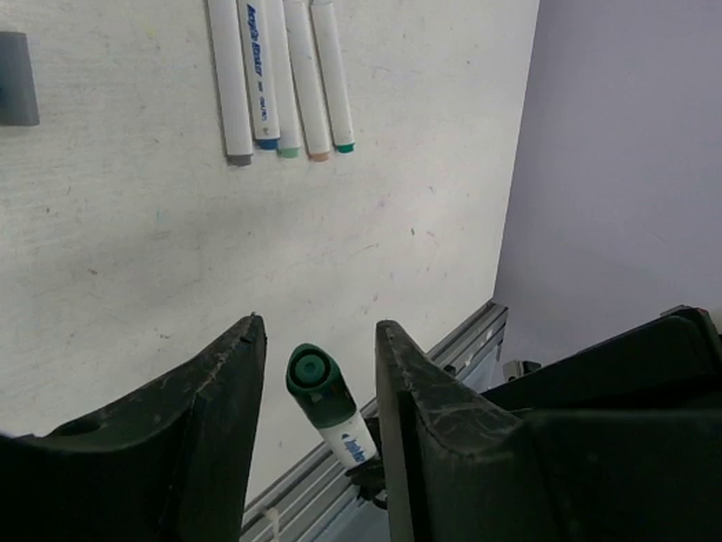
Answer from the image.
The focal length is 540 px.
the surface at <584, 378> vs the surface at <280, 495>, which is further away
The surface at <280, 495>
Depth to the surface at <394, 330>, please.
~13.3 cm
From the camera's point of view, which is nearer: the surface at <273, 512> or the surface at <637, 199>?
The surface at <273, 512>
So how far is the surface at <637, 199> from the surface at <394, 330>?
~65.4 cm
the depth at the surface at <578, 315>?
~77.2 cm
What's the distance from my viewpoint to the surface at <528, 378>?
~19.8 cm
